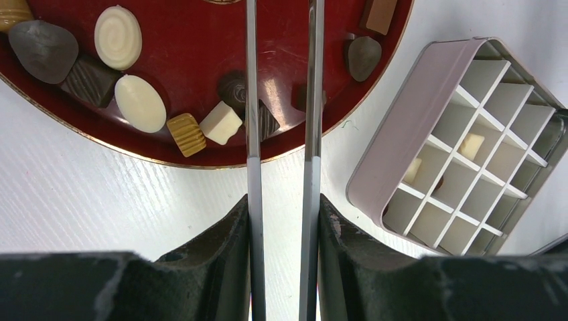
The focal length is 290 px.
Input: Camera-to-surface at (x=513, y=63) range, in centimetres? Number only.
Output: 24.6
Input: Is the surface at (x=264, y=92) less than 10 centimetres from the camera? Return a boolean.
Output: False
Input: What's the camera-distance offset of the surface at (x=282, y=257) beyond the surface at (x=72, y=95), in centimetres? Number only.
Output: 10.5
